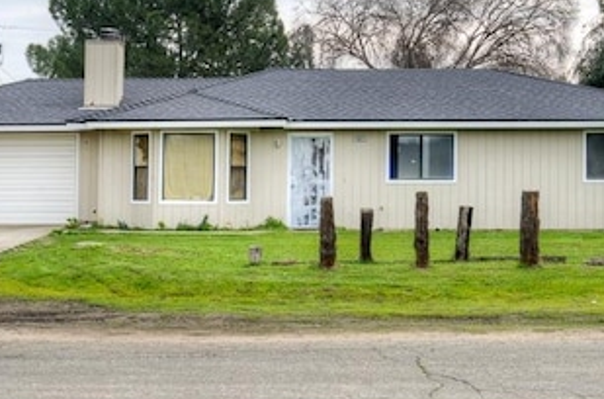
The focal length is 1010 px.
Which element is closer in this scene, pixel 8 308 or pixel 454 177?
pixel 8 308

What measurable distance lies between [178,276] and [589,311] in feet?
16.9

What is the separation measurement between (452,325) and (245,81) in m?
17.2

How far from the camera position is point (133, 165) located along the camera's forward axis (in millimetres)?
23008

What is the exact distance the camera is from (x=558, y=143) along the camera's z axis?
23.0 metres

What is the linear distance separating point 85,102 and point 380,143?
25.7 ft

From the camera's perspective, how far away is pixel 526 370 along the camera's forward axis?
25.9 ft

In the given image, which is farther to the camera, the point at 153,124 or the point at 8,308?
the point at 153,124

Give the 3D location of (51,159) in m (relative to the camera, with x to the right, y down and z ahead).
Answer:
(-6.09, -0.98, 24.58)

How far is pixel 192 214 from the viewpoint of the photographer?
2243 centimetres

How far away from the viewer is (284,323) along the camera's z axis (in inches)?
419

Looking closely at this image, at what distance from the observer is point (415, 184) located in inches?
909

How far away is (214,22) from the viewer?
42489 millimetres

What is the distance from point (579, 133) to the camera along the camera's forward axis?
75.4 feet

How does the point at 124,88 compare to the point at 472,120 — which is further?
the point at 124,88

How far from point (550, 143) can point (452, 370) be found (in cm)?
1598

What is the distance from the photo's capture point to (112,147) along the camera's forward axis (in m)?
23.2

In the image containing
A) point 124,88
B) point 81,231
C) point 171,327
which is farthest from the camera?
point 124,88

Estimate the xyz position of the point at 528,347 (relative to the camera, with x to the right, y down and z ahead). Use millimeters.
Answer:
(2023, 1315, 9053)

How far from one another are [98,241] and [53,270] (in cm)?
499

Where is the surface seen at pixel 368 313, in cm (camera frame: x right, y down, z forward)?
(72, 124, 1097)

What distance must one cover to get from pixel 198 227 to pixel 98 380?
14.6 meters

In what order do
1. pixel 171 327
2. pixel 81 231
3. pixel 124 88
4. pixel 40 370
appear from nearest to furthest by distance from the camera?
pixel 40 370 < pixel 171 327 < pixel 81 231 < pixel 124 88
